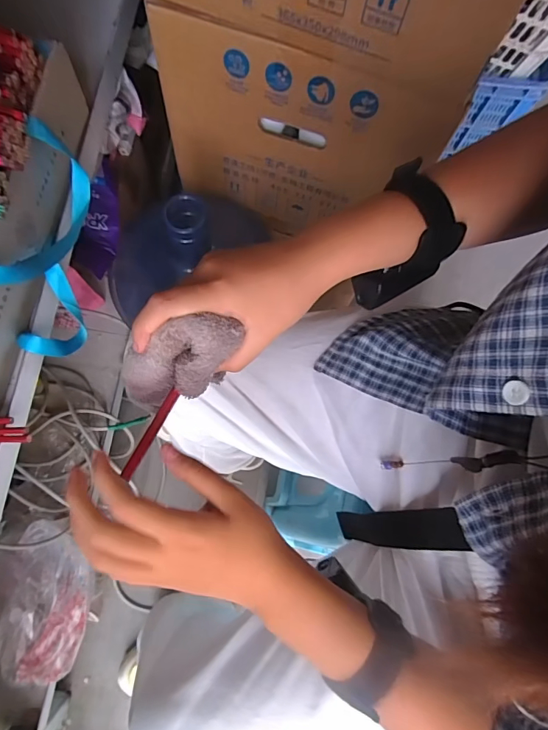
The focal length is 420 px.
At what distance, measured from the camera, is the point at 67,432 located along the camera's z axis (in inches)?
30.04

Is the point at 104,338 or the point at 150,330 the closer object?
the point at 150,330

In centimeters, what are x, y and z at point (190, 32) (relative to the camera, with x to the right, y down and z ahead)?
(-9.6, -35.2, 48.7)

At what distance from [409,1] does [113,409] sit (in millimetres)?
716

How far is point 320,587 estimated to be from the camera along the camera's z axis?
0.843ft

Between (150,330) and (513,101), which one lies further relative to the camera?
(513,101)

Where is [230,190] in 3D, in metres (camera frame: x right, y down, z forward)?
(-0.077, -0.267, 0.697)

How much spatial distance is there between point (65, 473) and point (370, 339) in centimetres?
63.9

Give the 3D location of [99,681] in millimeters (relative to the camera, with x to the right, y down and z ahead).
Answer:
(-359, 651, 771)

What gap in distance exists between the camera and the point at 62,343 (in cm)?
47.4

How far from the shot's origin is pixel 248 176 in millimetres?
652

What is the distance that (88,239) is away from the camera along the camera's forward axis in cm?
62.5

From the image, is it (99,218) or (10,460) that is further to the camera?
(99,218)

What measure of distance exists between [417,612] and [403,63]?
1.610 ft

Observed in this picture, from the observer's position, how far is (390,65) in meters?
0.45

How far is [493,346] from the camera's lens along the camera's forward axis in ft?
0.80

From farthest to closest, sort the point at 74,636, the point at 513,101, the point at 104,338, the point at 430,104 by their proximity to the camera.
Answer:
the point at 513,101 > the point at 104,338 > the point at 74,636 > the point at 430,104

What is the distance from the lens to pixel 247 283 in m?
0.27

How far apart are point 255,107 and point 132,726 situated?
702 millimetres

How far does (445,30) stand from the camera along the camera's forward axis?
412 mm

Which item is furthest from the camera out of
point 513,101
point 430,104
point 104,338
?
point 513,101

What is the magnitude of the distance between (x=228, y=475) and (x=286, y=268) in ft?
2.21

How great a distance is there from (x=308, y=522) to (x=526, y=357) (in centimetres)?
48.2
